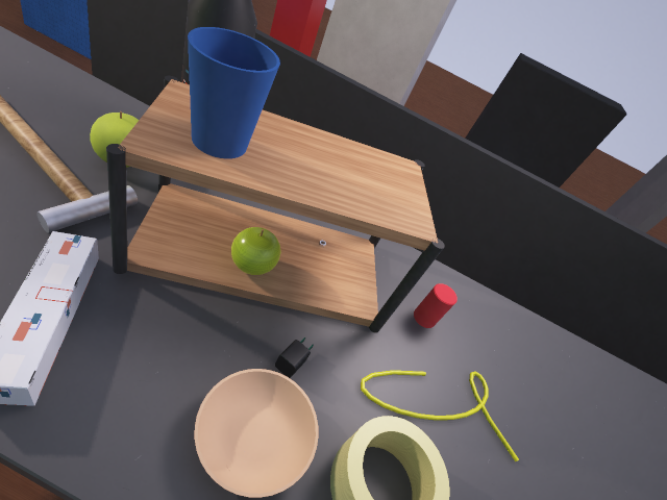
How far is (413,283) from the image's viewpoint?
1.552ft

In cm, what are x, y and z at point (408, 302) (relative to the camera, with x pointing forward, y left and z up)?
(60.9, -11.4, -8.0)

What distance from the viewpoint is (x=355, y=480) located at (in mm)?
362

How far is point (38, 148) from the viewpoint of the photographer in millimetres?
532

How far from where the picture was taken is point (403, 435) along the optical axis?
41.1 cm

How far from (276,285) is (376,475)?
248mm

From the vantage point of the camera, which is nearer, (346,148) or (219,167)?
(219,167)

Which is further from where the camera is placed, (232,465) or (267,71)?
(232,465)

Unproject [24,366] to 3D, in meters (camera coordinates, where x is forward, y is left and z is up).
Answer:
(0.343, 0.266, -0.100)

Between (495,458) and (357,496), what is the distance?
0.217m

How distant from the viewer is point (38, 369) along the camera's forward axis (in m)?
0.349

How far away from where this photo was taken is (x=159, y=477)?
35.4 cm

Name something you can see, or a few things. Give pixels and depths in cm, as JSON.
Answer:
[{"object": "cup", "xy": [227, 89], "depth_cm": 34.6}, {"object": "box", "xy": [43, 315], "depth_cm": 37.7}, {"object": "bowl", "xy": [256, 432], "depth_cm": 40.3}]

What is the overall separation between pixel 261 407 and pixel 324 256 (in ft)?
0.788

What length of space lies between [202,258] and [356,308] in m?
0.214

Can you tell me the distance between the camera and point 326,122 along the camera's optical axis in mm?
866

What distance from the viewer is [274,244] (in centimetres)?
50.0

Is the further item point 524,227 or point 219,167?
point 524,227
